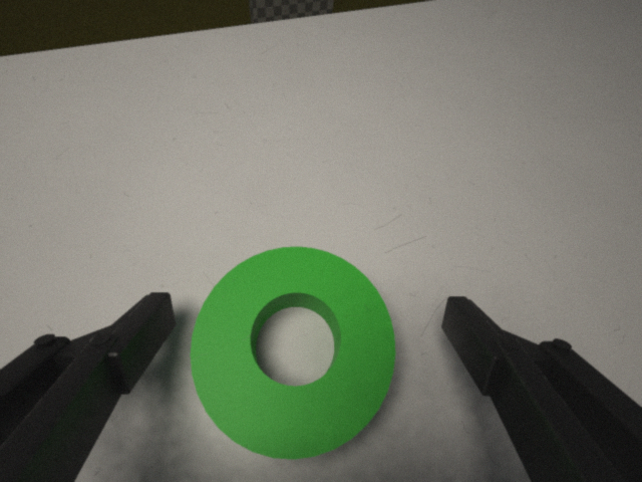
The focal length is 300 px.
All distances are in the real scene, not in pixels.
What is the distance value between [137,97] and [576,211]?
0.27m

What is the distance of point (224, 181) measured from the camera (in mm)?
161

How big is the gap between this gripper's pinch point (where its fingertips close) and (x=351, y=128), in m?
0.12

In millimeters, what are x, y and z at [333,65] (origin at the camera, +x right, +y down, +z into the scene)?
(9, -126, 219)

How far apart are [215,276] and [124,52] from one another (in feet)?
0.59

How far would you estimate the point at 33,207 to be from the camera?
0.470 feet

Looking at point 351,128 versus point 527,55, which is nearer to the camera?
point 351,128

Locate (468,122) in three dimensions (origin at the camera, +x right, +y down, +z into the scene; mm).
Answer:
(99, -79, 202)

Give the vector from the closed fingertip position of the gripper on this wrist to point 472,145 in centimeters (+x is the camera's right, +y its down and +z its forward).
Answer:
(10.0, -8.7, 7.6)

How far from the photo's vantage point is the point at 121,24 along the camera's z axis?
5.788 feet

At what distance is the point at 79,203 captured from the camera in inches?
5.77

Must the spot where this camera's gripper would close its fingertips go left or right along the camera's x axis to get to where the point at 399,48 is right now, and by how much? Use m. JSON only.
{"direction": "right", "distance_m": 0.066}

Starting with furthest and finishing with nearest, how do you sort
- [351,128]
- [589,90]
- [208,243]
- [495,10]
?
[495,10], [589,90], [351,128], [208,243]

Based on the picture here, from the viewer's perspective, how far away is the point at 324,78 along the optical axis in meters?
0.21

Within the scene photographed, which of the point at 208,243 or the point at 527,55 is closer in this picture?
the point at 208,243

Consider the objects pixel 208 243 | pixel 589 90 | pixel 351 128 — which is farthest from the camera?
pixel 589 90

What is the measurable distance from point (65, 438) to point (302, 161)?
0.14 metres

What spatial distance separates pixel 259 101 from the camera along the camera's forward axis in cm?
19.3

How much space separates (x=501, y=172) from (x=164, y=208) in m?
0.19

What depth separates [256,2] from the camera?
1.42m

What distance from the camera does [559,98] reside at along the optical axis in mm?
224

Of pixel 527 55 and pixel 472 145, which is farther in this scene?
pixel 527 55

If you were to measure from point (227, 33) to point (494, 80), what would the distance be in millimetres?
203

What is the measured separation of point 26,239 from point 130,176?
5.1 centimetres

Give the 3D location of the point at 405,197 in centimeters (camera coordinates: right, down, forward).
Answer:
(4.7, -2.4, 16.6)

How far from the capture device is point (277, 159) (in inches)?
6.74
